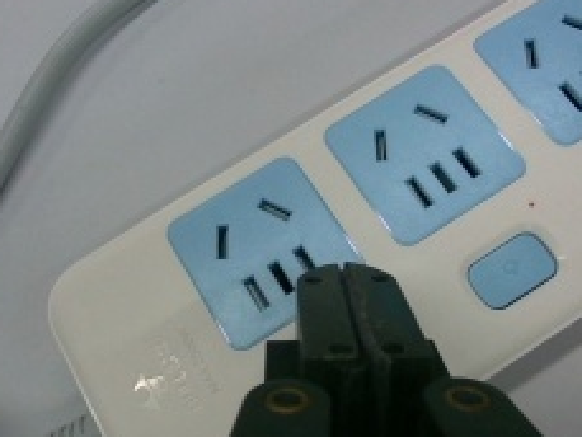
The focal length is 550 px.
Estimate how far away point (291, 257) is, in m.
0.121
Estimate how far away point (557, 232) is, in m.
0.117
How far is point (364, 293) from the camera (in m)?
0.090
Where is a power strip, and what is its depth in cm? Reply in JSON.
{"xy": [580, 133], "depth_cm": 12.2}
